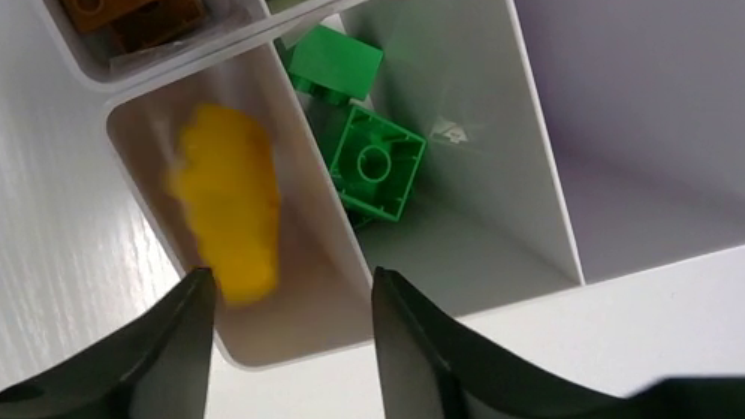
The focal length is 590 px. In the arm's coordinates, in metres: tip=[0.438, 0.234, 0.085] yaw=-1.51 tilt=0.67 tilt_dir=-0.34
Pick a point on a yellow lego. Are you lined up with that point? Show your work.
Yellow lego: pixel (225, 178)
Spot straight below the gripper: (267, 253)
Gap right in the image ≈ -0.012 m
Gap up in the image ≈ 0.023 m
Image right, in the arm's axes = (cos(yaw), sin(yaw)) = (cos(-1.51), sin(-1.51)) = (0.061, -0.998)
Image up, in the arm's axes = (-sin(yaw), cos(yaw)) = (0.998, 0.061)
Move = gap right · image right + gap up · image up = -0.012 · (0.061, -0.998) + 0.023 · (0.998, 0.061) = (0.022, 0.013) m
Goal = tip + move = (0.438, 0.234) + (0.022, 0.013) = (0.460, 0.247) m
Length of the move = √(0.022² + 0.013²) = 0.026 m
Lined up (within 0.02 m)? 0.026 ≥ 0.02, so no
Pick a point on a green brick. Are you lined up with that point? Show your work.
Green brick: pixel (328, 59)
Spot straight below the gripper: (267, 253)
Gap right in the image ≈ 0.032 m
Gap up in the image ≈ 0.055 m
Image right, in the arm's axes = (cos(yaw), sin(yaw)) = (cos(-1.51), sin(-1.51)) = (0.061, -0.998)
Image up, in the arm's axes = (-sin(yaw), cos(yaw)) = (0.998, 0.061)
Move = gap right · image right + gap up · image up = 0.032 · (0.061, -0.998) + 0.055 · (0.998, 0.061) = (0.057, -0.029) m
Goal = tip + move = (0.438, 0.234) + (0.057, -0.029) = (0.495, 0.205) m
Length of the move = √(0.057² + (-0.029)²) = 0.064 m
Lined up (within 0.02 m)? 0.064 ≥ 0.02, so no
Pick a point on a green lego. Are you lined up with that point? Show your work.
Green lego: pixel (374, 156)
Spot straight below the gripper: (267, 253)
Gap right in the image ≈ 0.047 m
Gap up in the image ≈ 0.021 m
Image right, in the arm's axes = (cos(yaw), sin(yaw)) = (cos(-1.51), sin(-1.51)) = (0.061, -0.998)
Image up, in the arm's axes = (-sin(yaw), cos(yaw)) = (0.998, 0.061)
Move = gap right · image right + gap up · image up = 0.047 · (0.061, -0.998) + 0.021 · (0.998, 0.061) = (0.024, -0.046) m
Goal = tip + move = (0.438, 0.234) + (0.024, -0.046) = (0.462, 0.188) m
Length of the move = √(0.024² + (-0.046)²) = 0.052 m
Lined up (within 0.02 m)? 0.052 ≥ 0.02, so no
